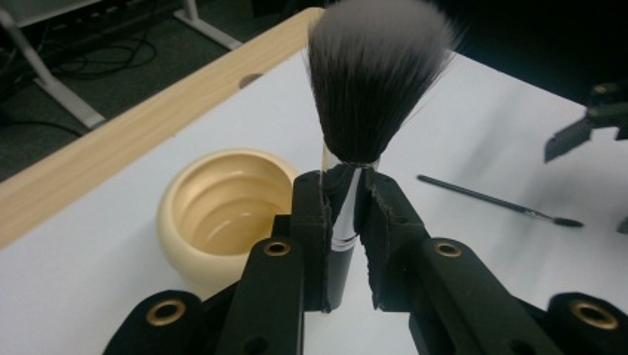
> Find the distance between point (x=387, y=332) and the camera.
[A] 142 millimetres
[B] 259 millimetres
B
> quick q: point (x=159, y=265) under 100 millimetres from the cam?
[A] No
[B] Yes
A
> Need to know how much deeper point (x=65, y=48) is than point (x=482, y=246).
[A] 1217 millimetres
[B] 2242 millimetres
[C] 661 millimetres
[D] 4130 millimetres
A
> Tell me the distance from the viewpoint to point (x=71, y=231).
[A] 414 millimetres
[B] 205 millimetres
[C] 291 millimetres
C
